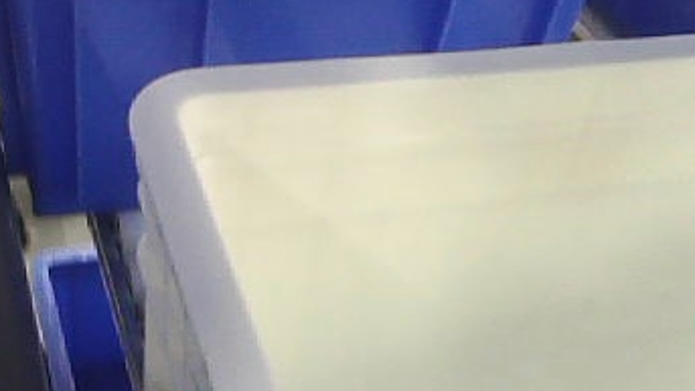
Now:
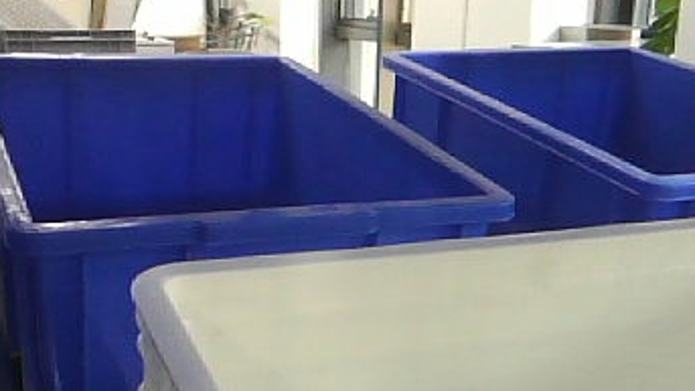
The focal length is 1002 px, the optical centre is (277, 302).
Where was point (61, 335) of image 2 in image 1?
[47, 80]
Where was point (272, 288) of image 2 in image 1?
[330, 115]
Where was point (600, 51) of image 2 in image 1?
out of view
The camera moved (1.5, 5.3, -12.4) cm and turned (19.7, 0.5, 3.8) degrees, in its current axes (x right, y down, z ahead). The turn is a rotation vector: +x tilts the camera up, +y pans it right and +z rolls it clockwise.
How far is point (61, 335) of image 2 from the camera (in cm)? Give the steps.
Same point in image 1: (47, 80)
Lens distortion: small
Corrected for the turn = (47, 80) rotated by (-19.7, -0.5, -3.8) degrees = (38, 444)
Shift in y = 444 - 335 = 109 px
Pixels from centre = 444 - 302 = 142 px
Depth = (focal length · move down - pixels from centre · move ahead) / shift = (1002 · 5.3 - 142 · (-12.4)) / 109 = (5310.6 - (-1760.8)) / 109 = 7071.4 / 109 = 64.9 cm
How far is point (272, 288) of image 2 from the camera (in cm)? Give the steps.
Same point in image 1: (330, 115)
Lens distortion: small
Corrected for the turn = (330, 115) rotated by (-19.7, -0.5, -3.8) degrees = (320, 460)
Shift in y = 460 - 288 = 172 px
Pixels from centre = 460 - 302 = 158 px
Depth = (focal length · move down - pixels from centre · move ahead) / shift = (1002 · 5.3 - 158 · (-12.4)) / 172 = (5310.6 - (-1959.2)) / 172 = 7269.8 / 172 = 42.3 cm
